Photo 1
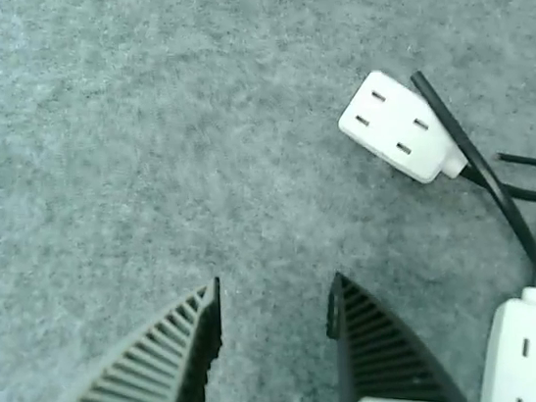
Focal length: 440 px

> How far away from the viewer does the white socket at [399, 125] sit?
Estimated at 7.6 inches.
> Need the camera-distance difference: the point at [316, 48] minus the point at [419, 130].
Around 1.8 inches deeper.
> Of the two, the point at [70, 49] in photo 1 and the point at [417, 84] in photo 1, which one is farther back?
the point at [70, 49] in photo 1
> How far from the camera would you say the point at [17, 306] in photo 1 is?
7.2 inches or so.
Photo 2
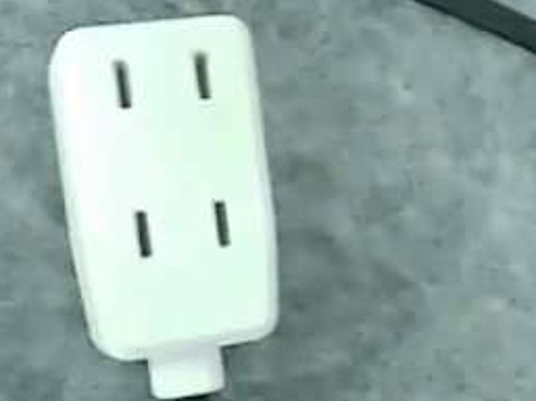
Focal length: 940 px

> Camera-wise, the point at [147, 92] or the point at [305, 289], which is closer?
Should be the point at [147, 92].
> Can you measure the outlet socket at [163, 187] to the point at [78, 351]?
They're about 1.3 inches apart.
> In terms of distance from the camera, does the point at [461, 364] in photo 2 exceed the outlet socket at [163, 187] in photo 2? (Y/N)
Y
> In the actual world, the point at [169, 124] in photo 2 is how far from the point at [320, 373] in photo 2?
approx 2.1 inches
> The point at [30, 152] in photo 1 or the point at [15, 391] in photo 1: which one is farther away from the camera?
The farther one is the point at [30, 152] in photo 1.
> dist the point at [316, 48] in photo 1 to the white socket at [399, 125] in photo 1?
About 2.8 inches, straight-line.
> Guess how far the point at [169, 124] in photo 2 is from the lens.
Depth: 5.6 inches.
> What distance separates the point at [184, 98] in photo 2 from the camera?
5.6 inches, roughly.
